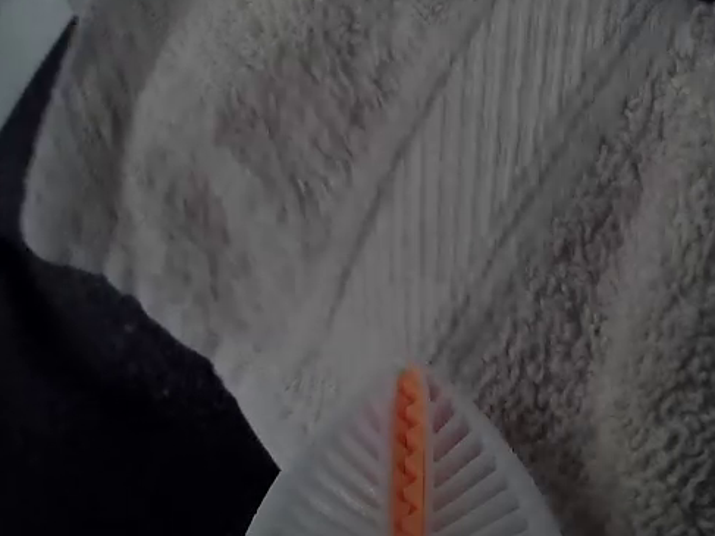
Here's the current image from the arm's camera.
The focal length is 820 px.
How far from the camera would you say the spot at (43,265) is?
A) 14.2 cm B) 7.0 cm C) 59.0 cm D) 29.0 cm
D)
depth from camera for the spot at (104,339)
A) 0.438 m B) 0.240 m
B)
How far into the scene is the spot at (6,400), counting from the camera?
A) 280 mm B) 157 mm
A)
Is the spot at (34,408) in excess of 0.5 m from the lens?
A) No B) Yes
A)
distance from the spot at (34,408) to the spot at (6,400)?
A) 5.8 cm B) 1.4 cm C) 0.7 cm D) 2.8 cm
D)
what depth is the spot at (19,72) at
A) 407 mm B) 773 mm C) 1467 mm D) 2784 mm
A)
